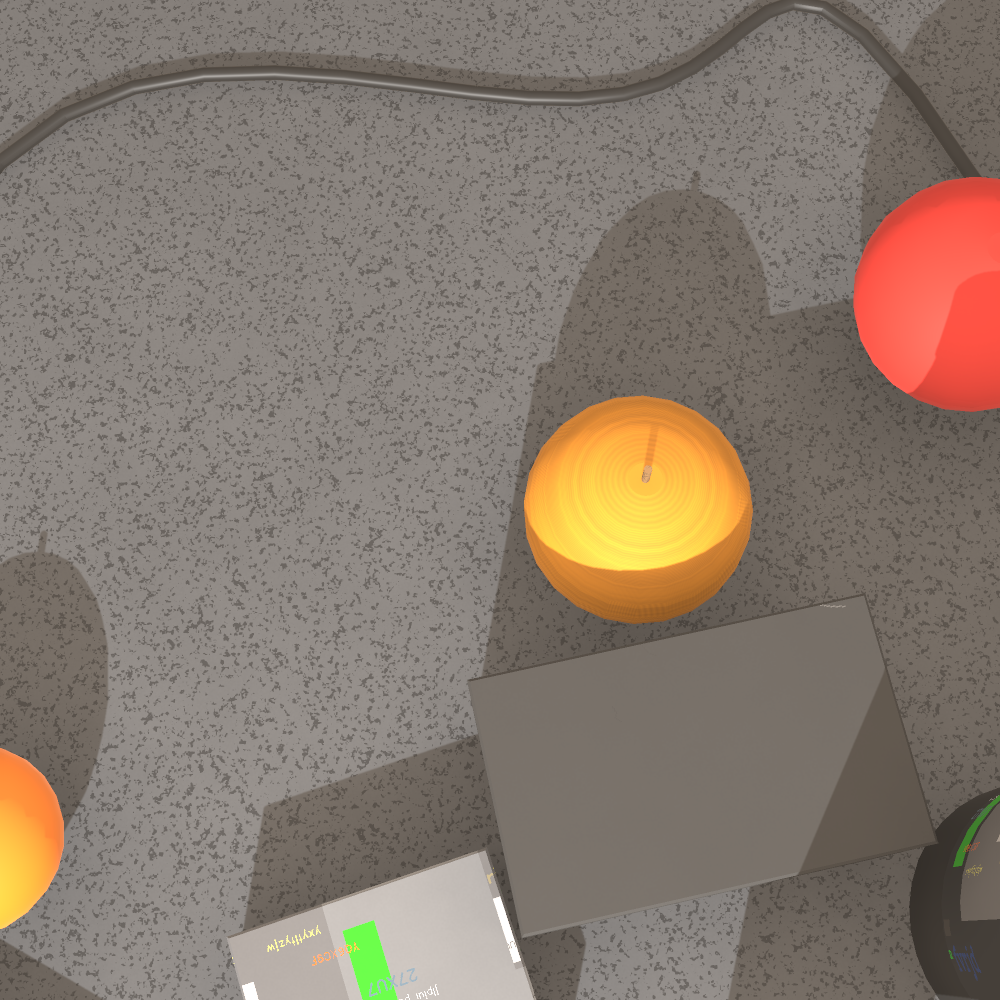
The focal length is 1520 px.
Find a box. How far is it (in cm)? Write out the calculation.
Location: (697, 764)
Opposite edges: (494, 809), (902, 720)
Size in pixels = √((902 − 494)² + (809 − 720)²) = 418 px
True size ≈ 12.1 cm
Distance from the camera = focal length × true size ÷ size in pixels = 1520 × 12.1 ÷ 418 = 44.0 cm
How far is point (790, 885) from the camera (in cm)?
50.0
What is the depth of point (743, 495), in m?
0.482
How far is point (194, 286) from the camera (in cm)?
56.3
